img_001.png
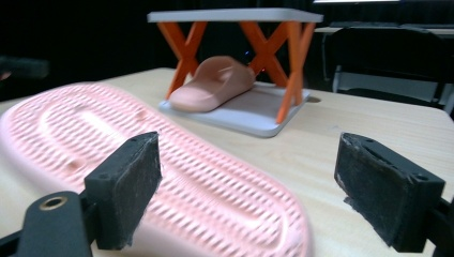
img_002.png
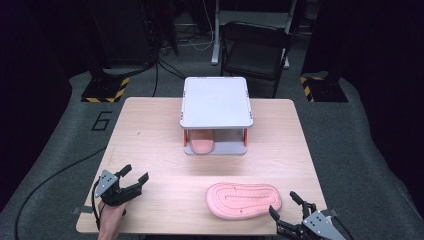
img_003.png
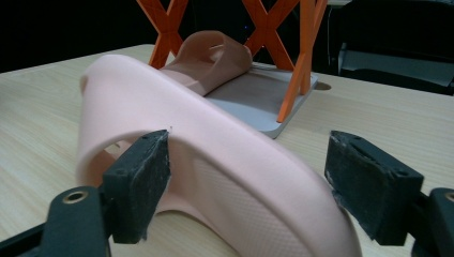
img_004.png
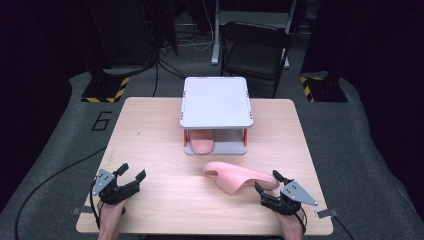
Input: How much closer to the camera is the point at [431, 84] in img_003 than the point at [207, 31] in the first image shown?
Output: 72.9 cm.
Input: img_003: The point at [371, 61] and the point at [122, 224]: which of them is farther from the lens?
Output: The point at [371, 61].
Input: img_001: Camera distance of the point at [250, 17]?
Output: 29.8 cm.
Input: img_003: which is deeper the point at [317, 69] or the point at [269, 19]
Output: The point at [317, 69].
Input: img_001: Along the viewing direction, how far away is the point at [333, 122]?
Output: 40.7 cm.
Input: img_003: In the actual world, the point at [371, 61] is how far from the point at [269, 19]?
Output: 161.1 cm.
